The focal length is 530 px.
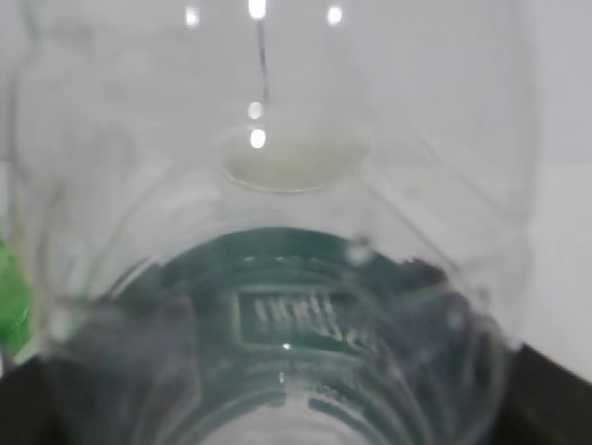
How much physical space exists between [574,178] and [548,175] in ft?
0.05

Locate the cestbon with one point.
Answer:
(276, 277)

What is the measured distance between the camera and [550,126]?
0.36 m

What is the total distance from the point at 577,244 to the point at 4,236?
349 millimetres

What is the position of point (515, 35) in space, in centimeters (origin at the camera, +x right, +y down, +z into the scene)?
(13.6, -11.6, 32.6)

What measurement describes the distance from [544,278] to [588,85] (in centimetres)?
14.1

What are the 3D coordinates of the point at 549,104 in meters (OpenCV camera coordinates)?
(0.168, -0.079, 0.353)

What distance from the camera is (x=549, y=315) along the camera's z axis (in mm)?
267

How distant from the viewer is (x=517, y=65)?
33.8 centimetres

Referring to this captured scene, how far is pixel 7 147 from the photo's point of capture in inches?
16.48

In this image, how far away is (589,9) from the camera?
312 millimetres

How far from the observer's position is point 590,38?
0.32m

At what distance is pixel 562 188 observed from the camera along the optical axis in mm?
348

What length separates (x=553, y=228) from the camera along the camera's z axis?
0.32 metres

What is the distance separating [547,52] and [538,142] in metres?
0.06
